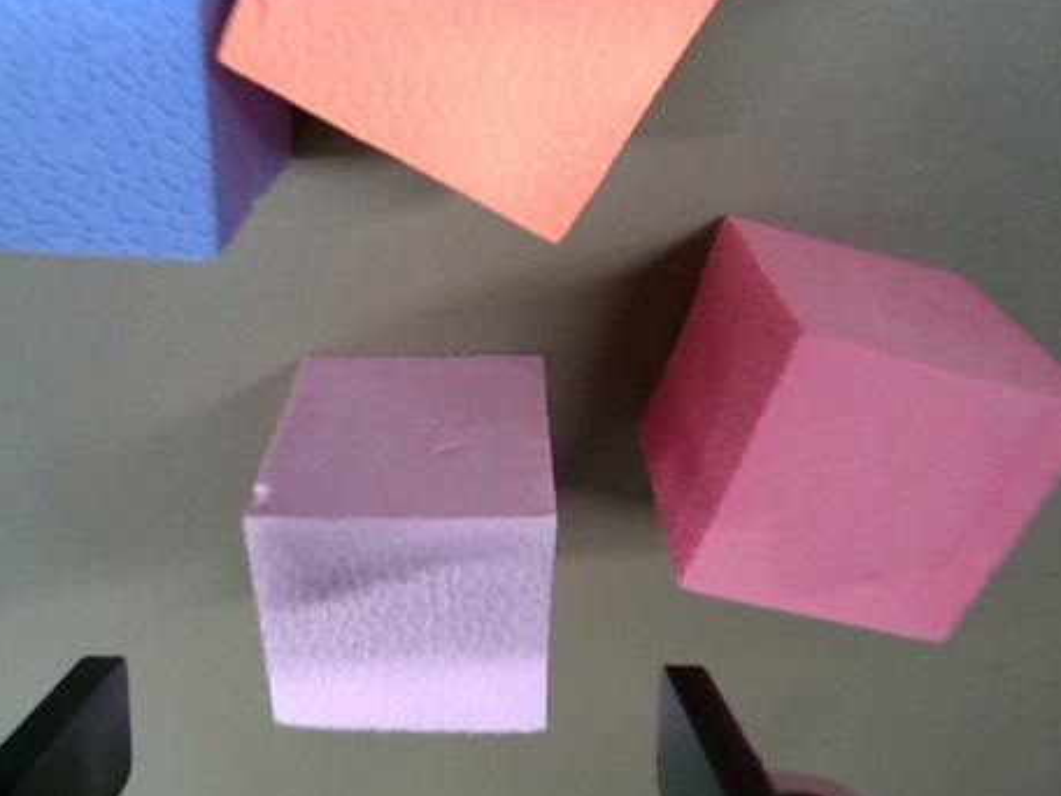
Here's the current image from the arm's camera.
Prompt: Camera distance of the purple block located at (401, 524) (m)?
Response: around 0.172 m

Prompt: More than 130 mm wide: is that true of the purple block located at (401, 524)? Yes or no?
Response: no

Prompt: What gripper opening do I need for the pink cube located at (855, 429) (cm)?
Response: around 8.3 cm

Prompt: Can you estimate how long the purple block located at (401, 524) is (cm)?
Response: around 8.4 cm

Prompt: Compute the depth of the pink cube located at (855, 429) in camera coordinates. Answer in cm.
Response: around 16.2 cm

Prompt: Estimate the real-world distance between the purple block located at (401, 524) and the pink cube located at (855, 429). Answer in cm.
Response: around 8.5 cm

